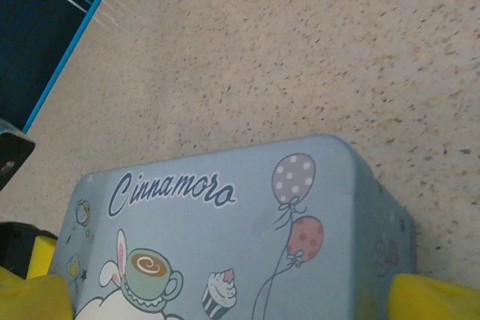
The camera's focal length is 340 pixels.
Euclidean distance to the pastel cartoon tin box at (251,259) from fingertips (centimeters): 1.6
